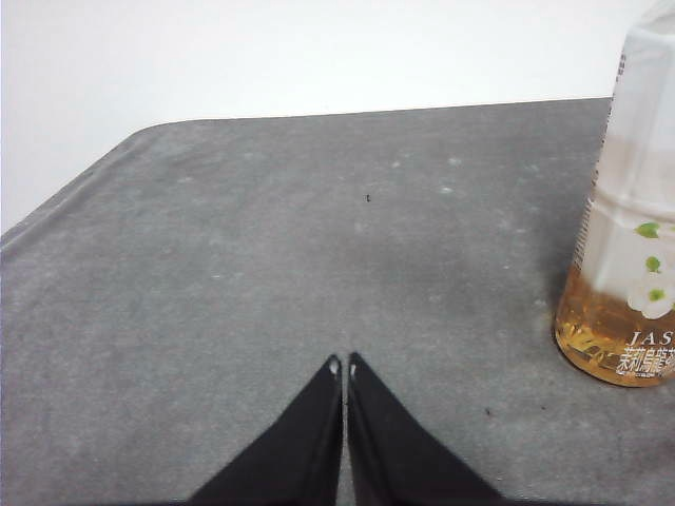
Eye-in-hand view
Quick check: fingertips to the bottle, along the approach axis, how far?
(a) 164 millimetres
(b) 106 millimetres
(b) 106 millimetres
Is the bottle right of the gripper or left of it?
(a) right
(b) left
(a) right
